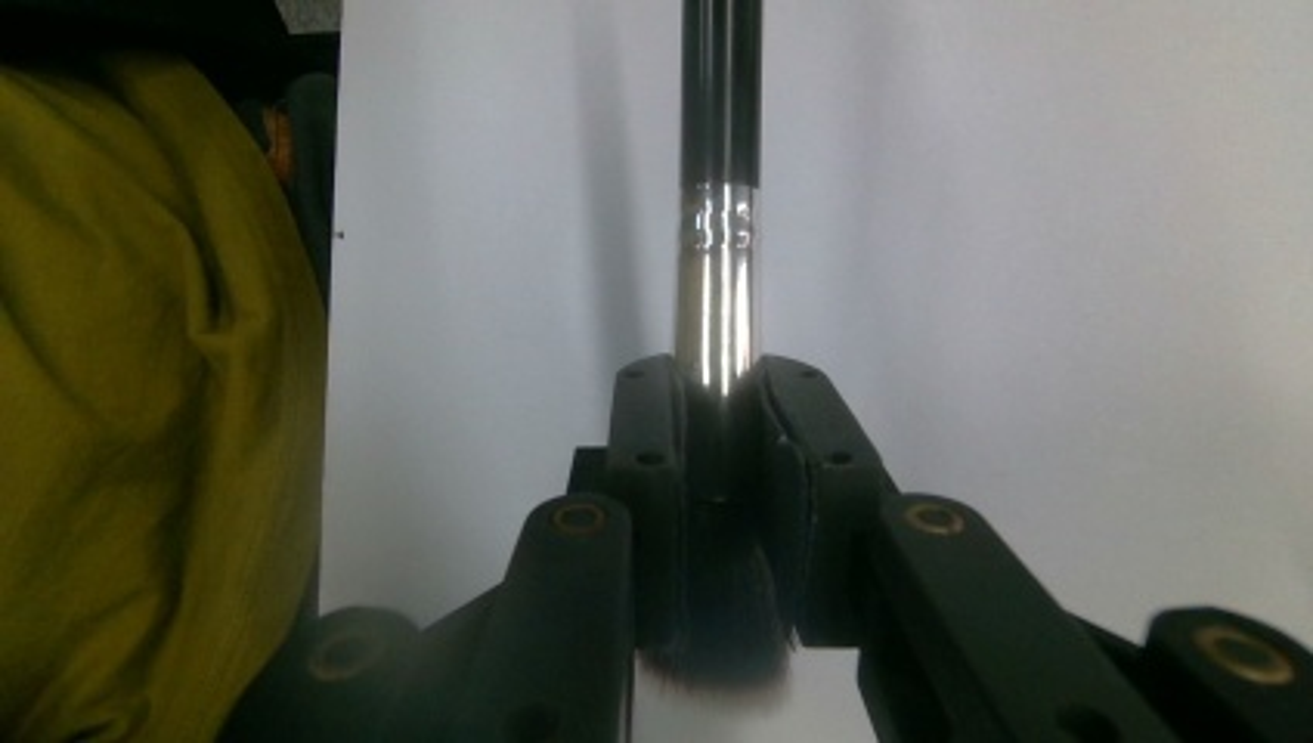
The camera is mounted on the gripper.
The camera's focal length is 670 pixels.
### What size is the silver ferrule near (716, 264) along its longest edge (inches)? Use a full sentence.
The longest visible dimension of the silver ferrule near (716, 264) is 1.0 inches.

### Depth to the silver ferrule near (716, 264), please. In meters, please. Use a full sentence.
The distance from the camera to the silver ferrule near (716, 264) is 0.083 meters.

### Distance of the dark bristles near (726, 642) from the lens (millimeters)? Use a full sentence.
The z-distance from the camera to the dark bristles near (726, 642) is 85 millimeters.

